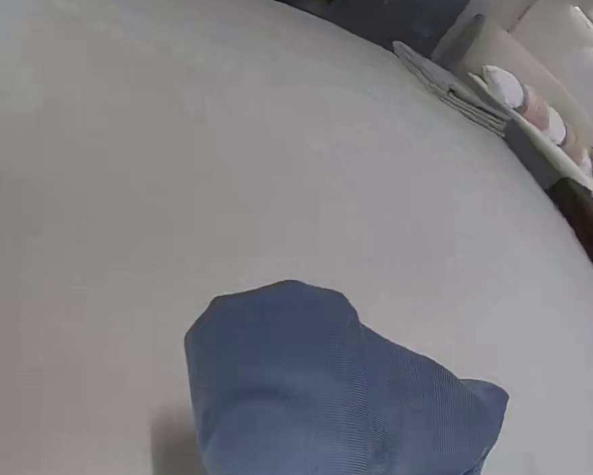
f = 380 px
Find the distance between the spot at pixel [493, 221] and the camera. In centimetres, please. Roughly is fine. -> 52 centimetres
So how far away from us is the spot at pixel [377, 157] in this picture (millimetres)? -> 461 millimetres
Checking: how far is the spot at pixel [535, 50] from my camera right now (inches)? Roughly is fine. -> 105 inches
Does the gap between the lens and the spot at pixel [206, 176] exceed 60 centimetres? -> no
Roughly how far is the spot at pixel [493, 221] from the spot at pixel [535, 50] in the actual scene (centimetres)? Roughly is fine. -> 318 centimetres
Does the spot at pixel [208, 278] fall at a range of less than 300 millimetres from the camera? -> yes
